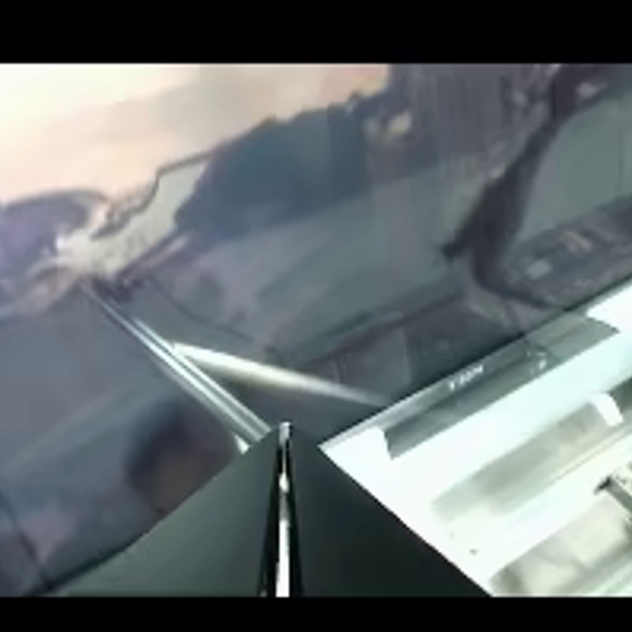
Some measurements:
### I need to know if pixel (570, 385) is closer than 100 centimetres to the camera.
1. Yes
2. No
1

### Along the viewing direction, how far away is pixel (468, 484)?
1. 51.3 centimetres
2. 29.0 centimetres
1

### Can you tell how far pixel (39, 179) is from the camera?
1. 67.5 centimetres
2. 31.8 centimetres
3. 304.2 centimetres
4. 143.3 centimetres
2

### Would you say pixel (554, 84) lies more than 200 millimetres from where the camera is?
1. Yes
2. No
1

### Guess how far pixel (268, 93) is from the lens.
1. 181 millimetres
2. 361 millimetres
2

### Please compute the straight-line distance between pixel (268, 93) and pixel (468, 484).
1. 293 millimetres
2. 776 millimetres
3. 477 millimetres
1

